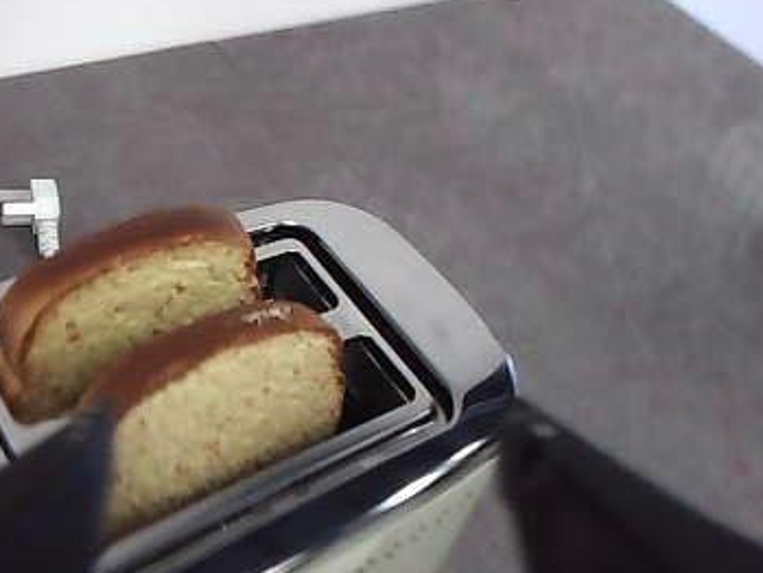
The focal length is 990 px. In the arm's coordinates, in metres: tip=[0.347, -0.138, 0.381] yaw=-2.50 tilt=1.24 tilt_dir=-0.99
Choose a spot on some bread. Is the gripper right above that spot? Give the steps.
Bread: pixel (217, 414)
Where the gripper would land: below the image
Offset right in the image ≈ -0.006 m
Offset up in the image ≈ 0.128 m
Image right, in the arm's axes = (cos(yaw), sin(yaw)) = (cos(-2.50), sin(-2.50)) = (-0.801, -0.598)
Image up, in the arm's axes = (-sin(yaw), cos(yaw)) = (0.598, -0.801)
Move = offset right · image right + offset up · image up = -0.006 · (-0.801, -0.598) + 0.128 · (0.598, -0.801) = (0.081, -0.099) m
New position = tip + move = (0.347, -0.138) + (0.081, -0.099) = (0.428, -0.237) m
Length of the move = √(0.081² + (-0.099)²) = 0.128 m
Lined up (within 0.02 m)? 0.128 ≥ 0.02, so no
